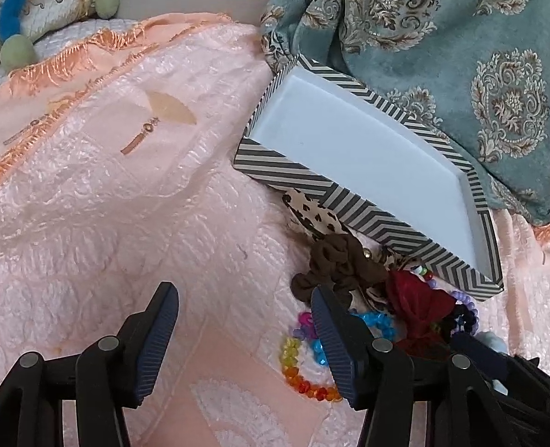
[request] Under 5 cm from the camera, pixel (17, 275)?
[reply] No.
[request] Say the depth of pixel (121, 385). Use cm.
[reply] 5.8
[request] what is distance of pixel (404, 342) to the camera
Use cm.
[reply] 18.4
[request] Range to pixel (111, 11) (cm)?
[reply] 41.9
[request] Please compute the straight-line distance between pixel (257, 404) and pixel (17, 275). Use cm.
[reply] 16.2
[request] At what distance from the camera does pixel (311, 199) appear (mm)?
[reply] 217
